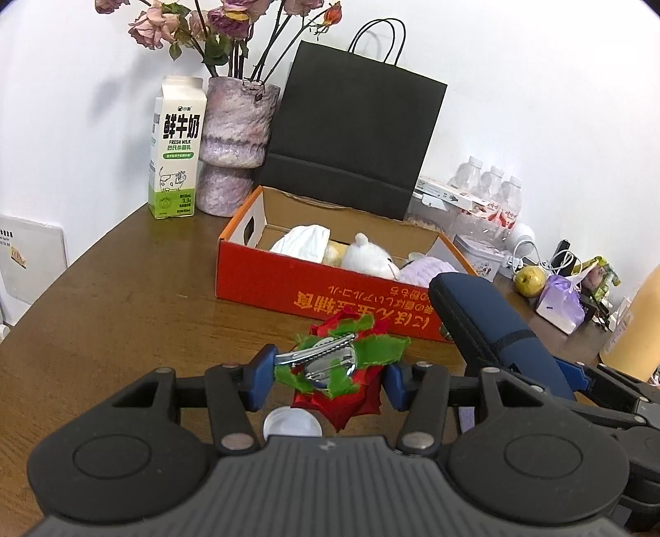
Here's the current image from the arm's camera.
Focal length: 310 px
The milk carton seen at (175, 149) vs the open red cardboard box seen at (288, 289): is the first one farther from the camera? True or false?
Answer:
True
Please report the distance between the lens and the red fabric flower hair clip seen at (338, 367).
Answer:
Around 12.8 centimetres
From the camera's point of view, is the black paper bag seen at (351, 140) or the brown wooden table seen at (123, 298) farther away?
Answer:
The black paper bag
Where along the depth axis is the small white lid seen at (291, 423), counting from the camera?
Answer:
Around 19.9 centimetres
